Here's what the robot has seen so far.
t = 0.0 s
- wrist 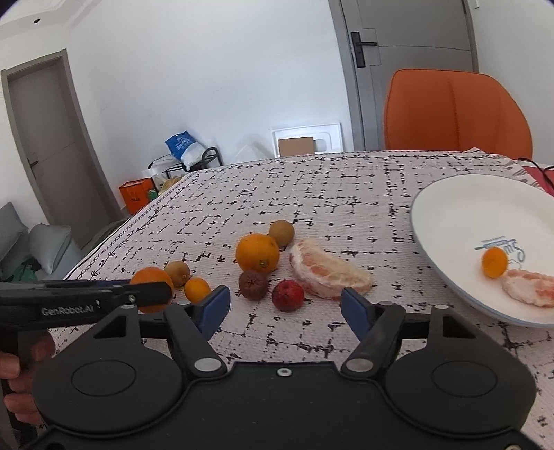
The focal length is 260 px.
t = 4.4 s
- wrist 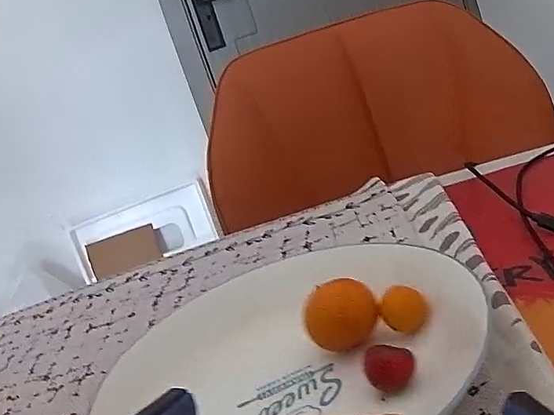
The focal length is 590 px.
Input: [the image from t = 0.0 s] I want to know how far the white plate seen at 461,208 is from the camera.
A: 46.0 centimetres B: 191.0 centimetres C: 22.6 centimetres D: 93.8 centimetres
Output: C: 22.6 centimetres
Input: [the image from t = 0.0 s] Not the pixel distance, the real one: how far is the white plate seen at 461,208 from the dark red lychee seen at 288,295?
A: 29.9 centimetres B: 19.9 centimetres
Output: B: 19.9 centimetres
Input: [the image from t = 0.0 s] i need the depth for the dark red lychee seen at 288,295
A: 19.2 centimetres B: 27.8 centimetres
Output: A: 19.2 centimetres
